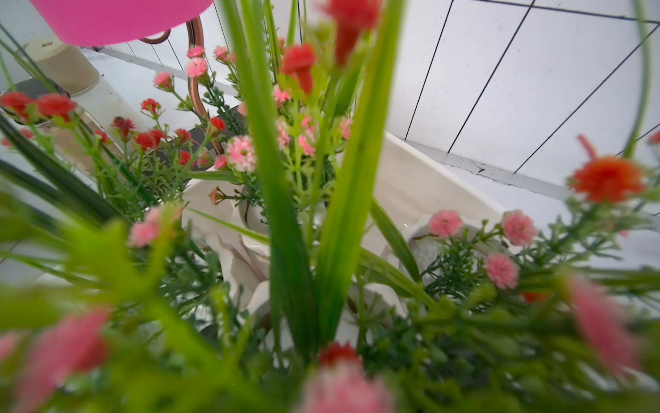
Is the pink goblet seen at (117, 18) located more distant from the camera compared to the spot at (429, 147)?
no
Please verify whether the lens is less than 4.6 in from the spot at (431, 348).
yes
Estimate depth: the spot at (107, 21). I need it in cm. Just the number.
10.5
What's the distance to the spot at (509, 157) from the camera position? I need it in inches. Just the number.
10.7
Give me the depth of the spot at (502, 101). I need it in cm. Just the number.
23.6
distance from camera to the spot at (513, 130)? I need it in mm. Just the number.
250
